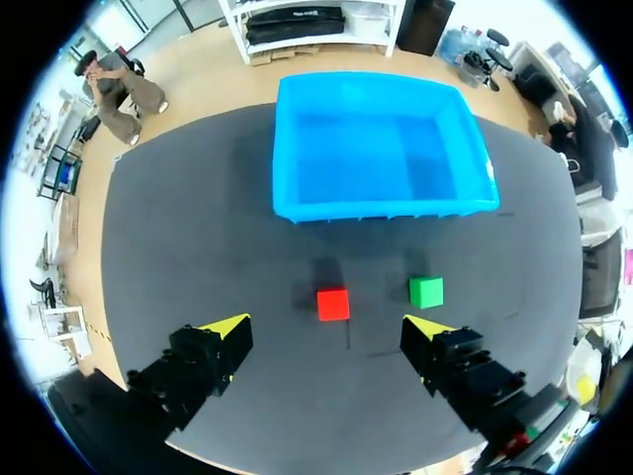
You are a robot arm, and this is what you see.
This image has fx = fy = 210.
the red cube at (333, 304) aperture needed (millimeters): 32
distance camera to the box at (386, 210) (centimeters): 17.1
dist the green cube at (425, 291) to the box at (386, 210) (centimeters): 9.7
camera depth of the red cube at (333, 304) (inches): 7.7
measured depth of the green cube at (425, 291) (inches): 7.6
